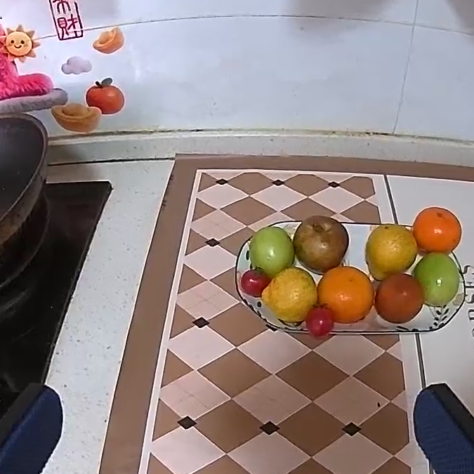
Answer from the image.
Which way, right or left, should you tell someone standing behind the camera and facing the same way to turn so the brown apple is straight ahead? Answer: right
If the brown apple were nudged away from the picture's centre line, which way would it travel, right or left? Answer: right
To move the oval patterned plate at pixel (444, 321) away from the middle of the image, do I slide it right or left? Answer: right
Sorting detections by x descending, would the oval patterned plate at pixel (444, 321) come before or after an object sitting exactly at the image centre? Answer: before
